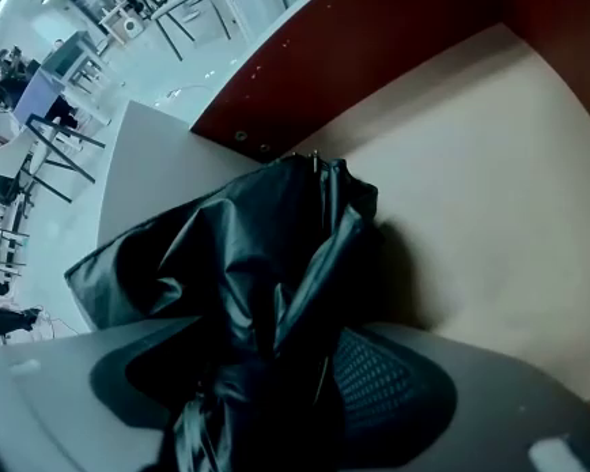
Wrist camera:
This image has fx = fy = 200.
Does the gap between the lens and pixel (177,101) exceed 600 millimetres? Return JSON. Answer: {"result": true}
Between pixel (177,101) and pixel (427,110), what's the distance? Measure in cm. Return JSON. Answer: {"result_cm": 142.4}
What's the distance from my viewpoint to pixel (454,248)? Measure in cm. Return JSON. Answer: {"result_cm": 11.7}
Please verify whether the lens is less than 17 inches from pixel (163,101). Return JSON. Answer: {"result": false}
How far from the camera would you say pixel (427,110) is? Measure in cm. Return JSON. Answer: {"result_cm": 12.6}
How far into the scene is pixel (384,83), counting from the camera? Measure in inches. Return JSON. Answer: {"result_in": 5.7}
